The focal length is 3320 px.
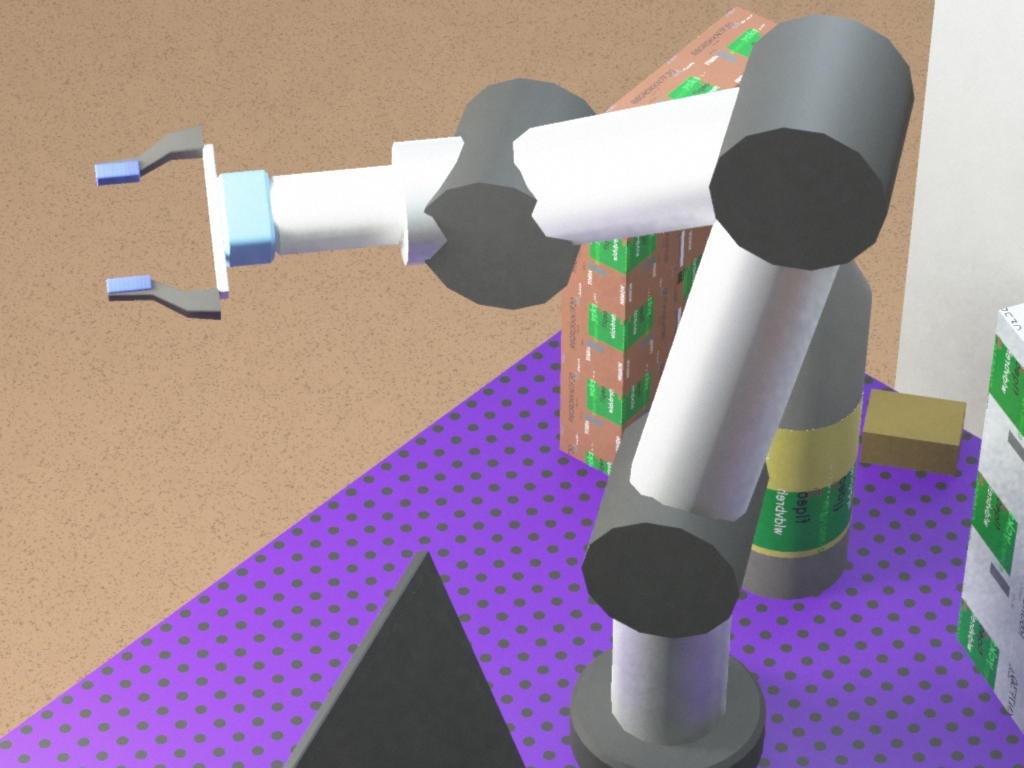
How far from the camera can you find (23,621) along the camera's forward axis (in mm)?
3244

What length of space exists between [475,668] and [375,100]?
192.8 centimetres

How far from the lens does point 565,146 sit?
74.65 inches

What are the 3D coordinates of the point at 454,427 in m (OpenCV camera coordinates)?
(-0.041, 0.031, 2.351)

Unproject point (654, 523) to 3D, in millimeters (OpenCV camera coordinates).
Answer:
(83, 81, 1933)

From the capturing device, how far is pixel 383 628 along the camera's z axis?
1925 mm

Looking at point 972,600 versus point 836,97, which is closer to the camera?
point 836,97

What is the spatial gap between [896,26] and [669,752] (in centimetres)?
204.5

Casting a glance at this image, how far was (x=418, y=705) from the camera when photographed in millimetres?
1955

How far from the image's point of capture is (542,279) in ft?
6.401

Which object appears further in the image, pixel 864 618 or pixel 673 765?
pixel 864 618

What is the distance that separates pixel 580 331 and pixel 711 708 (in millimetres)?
304

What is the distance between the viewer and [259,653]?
2188 mm

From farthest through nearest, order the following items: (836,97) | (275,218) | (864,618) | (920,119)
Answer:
1. (920,119)
2. (864,618)
3. (275,218)
4. (836,97)

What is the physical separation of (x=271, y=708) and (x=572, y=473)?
297 millimetres

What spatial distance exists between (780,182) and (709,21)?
226.6 centimetres

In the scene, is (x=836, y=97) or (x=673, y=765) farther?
(x=673, y=765)

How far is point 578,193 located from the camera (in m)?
1.885

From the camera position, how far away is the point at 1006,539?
208.1 cm

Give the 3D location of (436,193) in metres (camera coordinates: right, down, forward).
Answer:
(-0.044, -0.111, 1.936)

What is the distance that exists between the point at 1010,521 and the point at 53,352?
1679mm

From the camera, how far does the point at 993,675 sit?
2.155 metres

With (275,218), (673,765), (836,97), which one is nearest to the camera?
(836,97)
